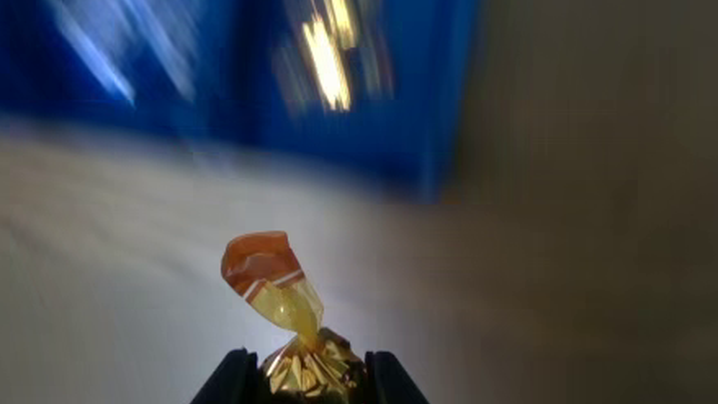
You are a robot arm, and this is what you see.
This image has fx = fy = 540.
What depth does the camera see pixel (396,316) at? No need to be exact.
28 centimetres

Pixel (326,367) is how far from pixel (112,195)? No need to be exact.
23 centimetres

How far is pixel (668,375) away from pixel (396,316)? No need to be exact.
14 centimetres

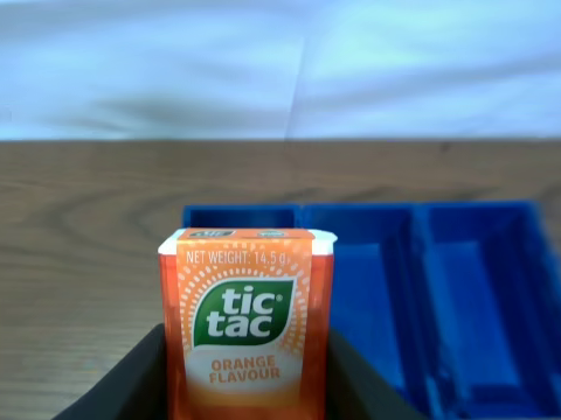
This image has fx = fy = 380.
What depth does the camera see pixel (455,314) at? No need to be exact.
38 centimetres

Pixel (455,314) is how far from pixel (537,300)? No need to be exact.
7 centimetres

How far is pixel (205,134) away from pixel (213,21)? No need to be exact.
14 centimetres

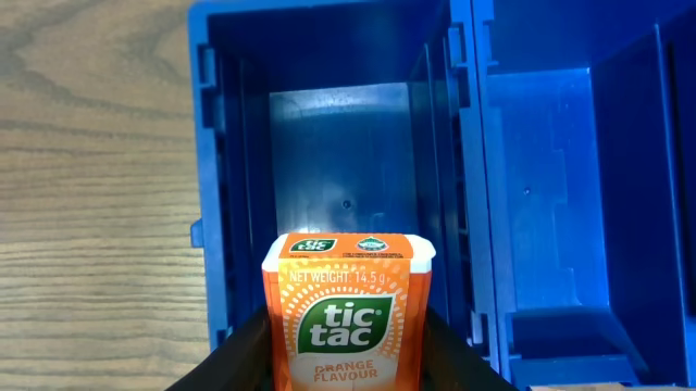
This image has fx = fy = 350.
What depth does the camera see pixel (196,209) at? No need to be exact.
20 centimetres

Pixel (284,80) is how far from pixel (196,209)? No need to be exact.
9 centimetres

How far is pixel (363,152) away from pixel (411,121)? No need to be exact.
3 centimetres

